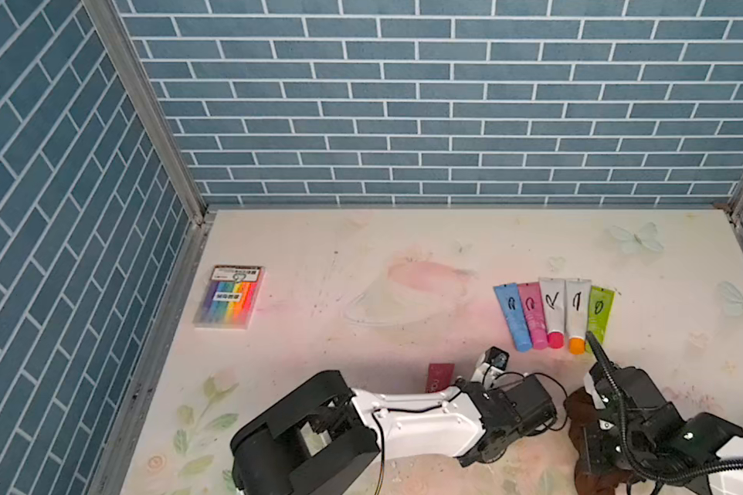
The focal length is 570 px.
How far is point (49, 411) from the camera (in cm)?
80.4
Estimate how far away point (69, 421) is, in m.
0.844
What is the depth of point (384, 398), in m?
0.553
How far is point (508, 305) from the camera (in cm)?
105.4
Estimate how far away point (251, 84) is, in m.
1.036
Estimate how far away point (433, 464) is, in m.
0.885
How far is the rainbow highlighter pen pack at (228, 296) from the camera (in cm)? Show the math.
True size ≈ 12.5 cm
Edges: (220, 328), (236, 265)
Size in the image = √((236 − 220)² + (328 − 265)²) = 65 px
Depth = focal length × true size / size in the image = 570 × 12.5 / 65 = 109.6 cm
